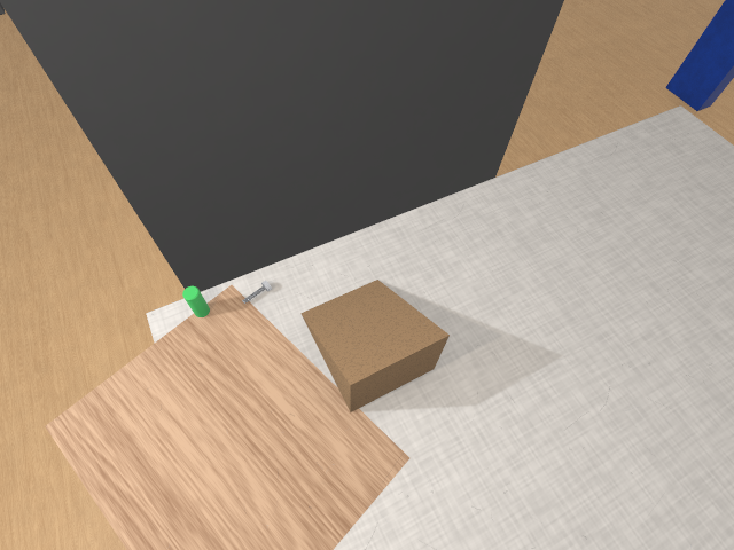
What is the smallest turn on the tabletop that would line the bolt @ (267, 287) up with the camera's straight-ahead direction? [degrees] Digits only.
45
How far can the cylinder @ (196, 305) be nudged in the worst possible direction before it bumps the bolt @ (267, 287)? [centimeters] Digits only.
4.2
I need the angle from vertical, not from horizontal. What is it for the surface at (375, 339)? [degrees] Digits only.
55
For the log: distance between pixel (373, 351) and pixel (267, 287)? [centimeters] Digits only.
18.9
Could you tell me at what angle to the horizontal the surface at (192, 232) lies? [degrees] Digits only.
90
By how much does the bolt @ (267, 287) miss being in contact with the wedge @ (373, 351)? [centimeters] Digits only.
5.2
